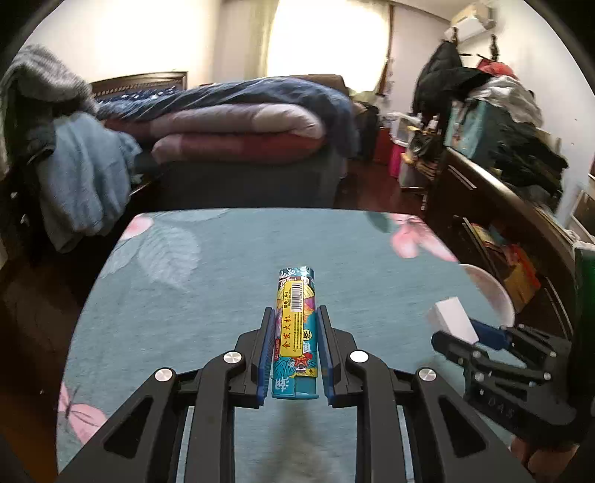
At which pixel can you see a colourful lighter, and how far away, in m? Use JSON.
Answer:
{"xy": [296, 331], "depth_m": 0.110}

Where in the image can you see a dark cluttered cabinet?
(513, 208)

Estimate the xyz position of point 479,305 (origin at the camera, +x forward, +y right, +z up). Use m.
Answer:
(0.256, 0.286, -0.077)

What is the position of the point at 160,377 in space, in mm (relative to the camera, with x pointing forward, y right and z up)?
(62, -47, -43)

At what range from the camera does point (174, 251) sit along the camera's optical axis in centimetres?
28.7

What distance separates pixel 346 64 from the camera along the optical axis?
210.0 cm

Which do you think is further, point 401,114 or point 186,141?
point 401,114

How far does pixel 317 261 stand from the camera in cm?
30.0

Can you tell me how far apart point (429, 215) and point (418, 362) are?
1.432 metres

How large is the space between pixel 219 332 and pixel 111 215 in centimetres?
51.7

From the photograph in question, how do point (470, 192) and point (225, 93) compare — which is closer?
point (225, 93)

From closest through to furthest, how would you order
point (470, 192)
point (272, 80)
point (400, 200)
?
point (272, 80)
point (470, 192)
point (400, 200)

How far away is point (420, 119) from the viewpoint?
1358 millimetres

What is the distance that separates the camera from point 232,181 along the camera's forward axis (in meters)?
0.618

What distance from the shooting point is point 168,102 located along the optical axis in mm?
543

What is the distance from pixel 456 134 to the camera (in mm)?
936

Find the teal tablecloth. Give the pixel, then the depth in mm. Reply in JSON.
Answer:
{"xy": [223, 290], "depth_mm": 247}

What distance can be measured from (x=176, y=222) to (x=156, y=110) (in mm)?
568

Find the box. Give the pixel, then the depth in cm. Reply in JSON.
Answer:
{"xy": [452, 320], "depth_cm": 15.3}

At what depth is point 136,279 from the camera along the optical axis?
238 mm

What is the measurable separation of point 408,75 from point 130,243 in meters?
3.351
